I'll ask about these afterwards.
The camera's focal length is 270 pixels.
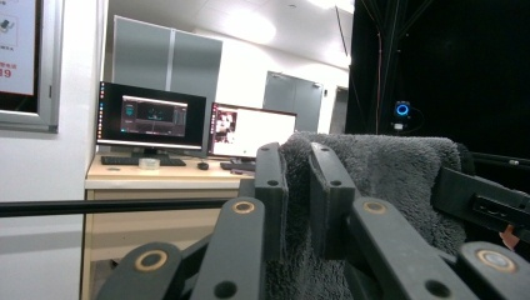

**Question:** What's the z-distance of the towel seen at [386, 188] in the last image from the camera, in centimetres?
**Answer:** 14.9

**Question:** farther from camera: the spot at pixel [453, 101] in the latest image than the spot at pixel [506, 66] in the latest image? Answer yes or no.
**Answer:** yes

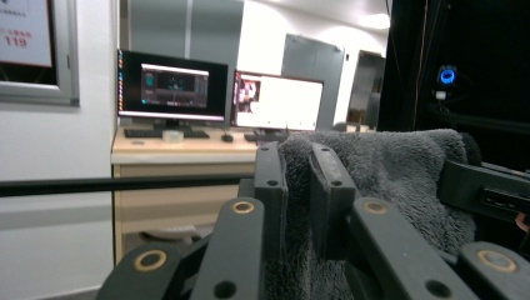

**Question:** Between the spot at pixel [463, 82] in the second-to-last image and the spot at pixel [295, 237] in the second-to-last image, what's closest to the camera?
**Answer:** spot at pixel [295, 237] in the second-to-last image

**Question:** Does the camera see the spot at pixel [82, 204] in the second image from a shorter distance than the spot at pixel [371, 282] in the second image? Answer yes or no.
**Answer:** no

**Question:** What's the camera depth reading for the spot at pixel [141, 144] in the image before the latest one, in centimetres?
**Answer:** 163.6

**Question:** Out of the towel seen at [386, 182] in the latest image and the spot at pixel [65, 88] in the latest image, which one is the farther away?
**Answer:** spot at pixel [65, 88] in the latest image

